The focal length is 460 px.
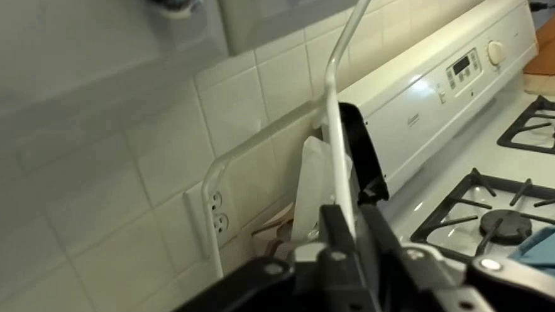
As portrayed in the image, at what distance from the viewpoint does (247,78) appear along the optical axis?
0.643m

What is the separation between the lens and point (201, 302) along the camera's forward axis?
4.08 inches

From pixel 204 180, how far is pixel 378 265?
0.497 metres

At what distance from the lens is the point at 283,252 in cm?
60.9

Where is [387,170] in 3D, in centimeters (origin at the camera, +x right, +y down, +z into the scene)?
(17.1, 2.3, 72.2)

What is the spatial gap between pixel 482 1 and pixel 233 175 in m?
0.868

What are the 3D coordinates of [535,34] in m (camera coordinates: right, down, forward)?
(0.637, -0.300, 1.170)

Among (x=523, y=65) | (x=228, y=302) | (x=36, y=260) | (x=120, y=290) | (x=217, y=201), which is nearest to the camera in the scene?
(x=228, y=302)

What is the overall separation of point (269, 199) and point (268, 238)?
0.101m

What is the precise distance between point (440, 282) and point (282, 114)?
0.610m

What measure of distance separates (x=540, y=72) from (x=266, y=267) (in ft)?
4.726

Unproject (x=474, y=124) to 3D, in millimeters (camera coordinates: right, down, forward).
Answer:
(456, -72, 1079)

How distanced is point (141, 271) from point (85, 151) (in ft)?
0.565

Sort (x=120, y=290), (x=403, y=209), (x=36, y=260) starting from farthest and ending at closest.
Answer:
(x=403, y=209), (x=120, y=290), (x=36, y=260)

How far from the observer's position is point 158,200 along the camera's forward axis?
0.569m

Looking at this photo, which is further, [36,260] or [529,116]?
[529,116]

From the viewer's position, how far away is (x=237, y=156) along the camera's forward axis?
0.655 metres

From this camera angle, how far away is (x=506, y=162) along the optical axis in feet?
3.180

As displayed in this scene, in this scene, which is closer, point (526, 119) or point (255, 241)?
point (255, 241)

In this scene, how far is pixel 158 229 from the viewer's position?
1.898 ft

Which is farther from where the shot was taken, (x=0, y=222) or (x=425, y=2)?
(x=425, y=2)

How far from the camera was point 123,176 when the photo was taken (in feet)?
1.731

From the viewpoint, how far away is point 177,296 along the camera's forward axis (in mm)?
622
